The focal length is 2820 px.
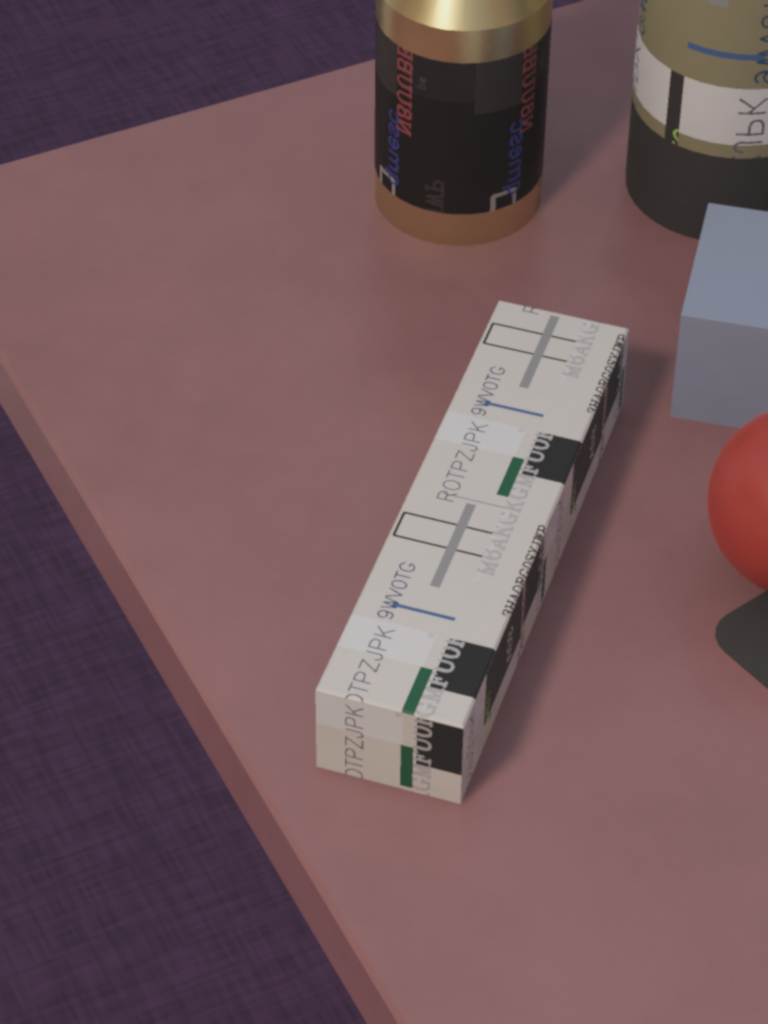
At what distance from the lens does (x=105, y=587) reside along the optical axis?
2030 millimetres

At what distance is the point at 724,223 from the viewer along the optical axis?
1000 mm

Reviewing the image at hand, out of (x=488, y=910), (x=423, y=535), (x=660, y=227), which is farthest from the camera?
(x=660, y=227)

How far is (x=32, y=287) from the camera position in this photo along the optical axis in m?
1.044

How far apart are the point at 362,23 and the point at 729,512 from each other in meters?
1.696

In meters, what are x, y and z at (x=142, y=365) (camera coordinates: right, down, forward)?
(-0.087, -0.053, 1.014)

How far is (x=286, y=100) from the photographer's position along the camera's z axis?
1.129 m

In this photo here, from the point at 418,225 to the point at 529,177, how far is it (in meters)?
0.045

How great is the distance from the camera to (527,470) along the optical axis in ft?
3.027

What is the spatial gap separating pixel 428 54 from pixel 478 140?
0.134 feet

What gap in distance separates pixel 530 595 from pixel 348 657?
7.4 centimetres

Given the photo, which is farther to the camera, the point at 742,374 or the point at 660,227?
the point at 660,227

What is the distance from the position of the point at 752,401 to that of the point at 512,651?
5.86 inches

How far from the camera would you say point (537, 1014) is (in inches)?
32.00

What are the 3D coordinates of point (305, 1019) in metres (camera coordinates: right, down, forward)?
(-0.049, 0.317, 1.762)

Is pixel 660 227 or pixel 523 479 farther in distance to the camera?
pixel 660 227

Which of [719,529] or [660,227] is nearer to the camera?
[719,529]

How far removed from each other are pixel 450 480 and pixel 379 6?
0.653 feet

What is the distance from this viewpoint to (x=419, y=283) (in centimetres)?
104.8

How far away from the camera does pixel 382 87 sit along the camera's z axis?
1036 millimetres

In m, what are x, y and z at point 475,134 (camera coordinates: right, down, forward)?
(0.033, -0.138, 1.028)

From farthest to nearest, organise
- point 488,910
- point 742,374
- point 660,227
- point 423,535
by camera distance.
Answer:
point 660,227, point 742,374, point 423,535, point 488,910

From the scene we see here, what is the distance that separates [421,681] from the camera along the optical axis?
2.806ft
